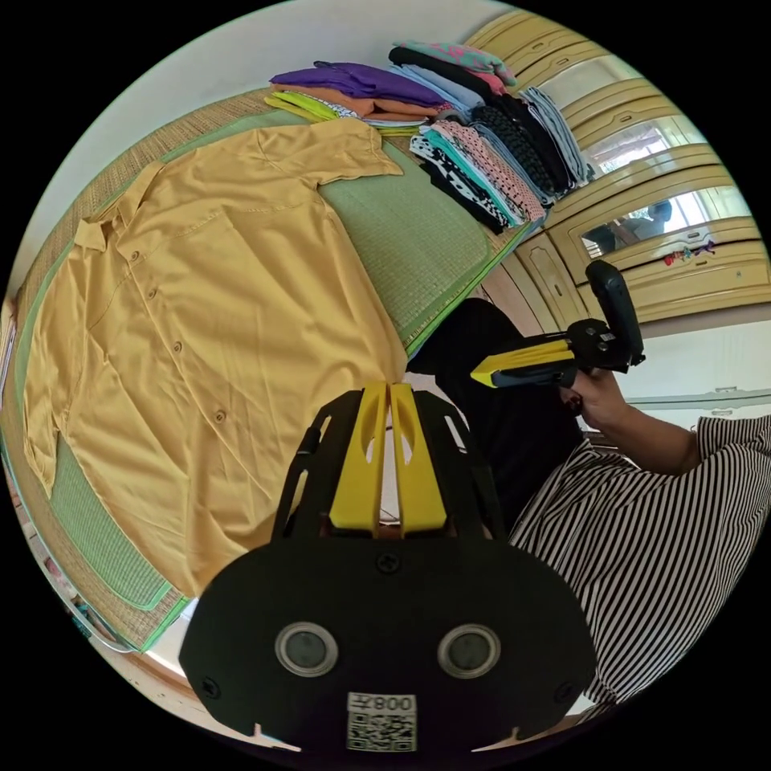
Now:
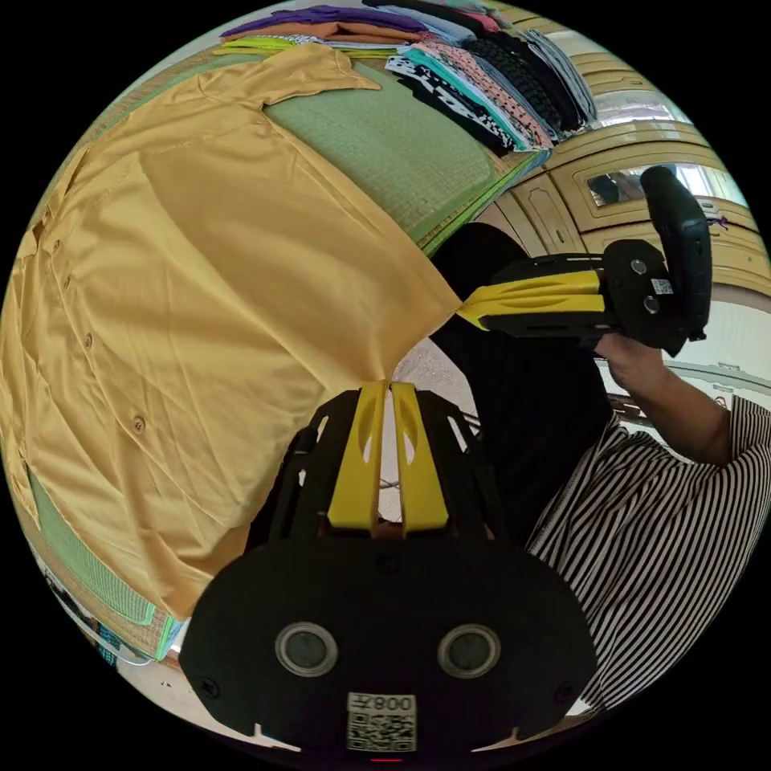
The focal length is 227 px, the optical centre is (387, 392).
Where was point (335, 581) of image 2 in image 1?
on the gripper
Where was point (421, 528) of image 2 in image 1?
on the gripper
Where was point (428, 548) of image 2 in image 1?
on the gripper
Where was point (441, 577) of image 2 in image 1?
on the gripper
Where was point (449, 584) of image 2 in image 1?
on the gripper
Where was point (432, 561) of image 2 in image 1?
on the gripper
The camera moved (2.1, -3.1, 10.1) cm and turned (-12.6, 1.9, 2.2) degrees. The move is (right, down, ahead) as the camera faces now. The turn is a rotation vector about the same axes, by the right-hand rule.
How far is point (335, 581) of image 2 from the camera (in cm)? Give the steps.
Same point in image 1: it moves with the camera, so can't triangulate
Estimated depth ≈ 4.2 cm
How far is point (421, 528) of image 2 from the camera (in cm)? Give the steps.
Same point in image 1: it moves with the camera, so can't triangulate
Estimated depth ≈ 6.1 cm
